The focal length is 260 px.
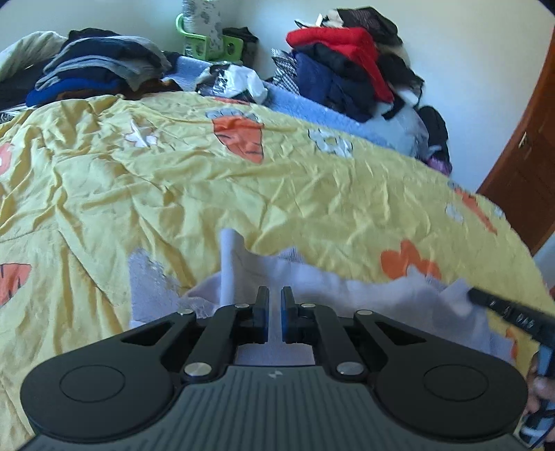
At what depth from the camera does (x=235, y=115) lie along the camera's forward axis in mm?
436

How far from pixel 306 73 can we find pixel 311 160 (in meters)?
1.047

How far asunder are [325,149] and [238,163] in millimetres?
202

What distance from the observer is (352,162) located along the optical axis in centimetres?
43.3

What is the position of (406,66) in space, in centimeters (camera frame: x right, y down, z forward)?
(84.9, -105.7, 126.5)

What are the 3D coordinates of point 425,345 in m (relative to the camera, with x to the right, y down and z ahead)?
(0.046, 0.035, 0.064)

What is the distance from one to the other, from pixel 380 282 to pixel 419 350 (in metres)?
0.194

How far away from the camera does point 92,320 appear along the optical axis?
14.0cm

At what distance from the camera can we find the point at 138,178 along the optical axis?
24.5 centimetres

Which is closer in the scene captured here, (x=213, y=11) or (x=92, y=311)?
(x=92, y=311)

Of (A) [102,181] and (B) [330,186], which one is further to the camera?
(B) [330,186]

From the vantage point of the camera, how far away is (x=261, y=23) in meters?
1.817

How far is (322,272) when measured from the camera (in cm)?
21.3

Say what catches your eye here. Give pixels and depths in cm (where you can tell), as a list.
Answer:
- brown wooden door [527,156]
- yellow bedsheet [194,180]: 26.8 cm
- light blue blanket [312,104]: 60.6 cm
- pale lilac garment [364,287]: 20.5 cm
- green plastic stool [232,51]: 171.7 cm

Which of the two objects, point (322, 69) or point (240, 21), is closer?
point (322, 69)

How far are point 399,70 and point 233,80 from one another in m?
1.207

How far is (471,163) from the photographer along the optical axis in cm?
152.6

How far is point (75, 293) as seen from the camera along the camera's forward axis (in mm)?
147
